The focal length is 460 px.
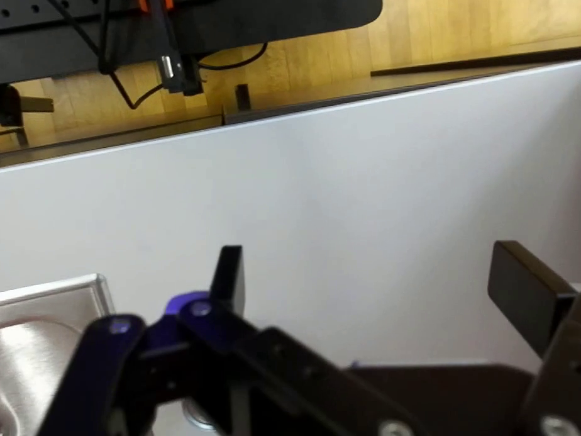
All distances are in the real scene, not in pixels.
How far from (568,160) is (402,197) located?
17.6 centimetres

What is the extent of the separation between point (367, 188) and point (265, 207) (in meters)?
0.101

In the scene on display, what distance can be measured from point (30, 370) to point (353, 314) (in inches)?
15.55

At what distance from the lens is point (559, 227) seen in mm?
490

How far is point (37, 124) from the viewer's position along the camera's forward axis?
1.185m

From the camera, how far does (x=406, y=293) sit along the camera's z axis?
48.6cm

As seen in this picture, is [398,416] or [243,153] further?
[243,153]

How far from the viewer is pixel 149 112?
1221mm

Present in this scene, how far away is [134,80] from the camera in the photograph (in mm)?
1177

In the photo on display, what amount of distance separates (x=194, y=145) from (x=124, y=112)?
897 millimetres

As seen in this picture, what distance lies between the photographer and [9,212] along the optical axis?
409mm

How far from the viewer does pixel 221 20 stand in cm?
42.4

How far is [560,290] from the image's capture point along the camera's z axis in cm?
12.5

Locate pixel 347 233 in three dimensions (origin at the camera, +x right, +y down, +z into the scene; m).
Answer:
(0.056, 0.015, 0.458)

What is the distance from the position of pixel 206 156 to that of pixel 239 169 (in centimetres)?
3.3

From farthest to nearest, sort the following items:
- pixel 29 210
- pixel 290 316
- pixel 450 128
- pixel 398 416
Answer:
pixel 290 316
pixel 450 128
pixel 29 210
pixel 398 416

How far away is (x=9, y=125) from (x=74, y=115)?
76.6 cm

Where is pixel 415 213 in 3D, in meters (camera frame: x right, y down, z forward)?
(0.125, -0.005, 0.462)

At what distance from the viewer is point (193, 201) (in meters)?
0.428

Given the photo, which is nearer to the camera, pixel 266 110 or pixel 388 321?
pixel 266 110

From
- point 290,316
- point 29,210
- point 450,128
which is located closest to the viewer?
point 29,210

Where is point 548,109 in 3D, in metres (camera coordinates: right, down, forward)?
(0.251, -0.106, 0.451)

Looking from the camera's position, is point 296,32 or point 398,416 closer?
point 398,416
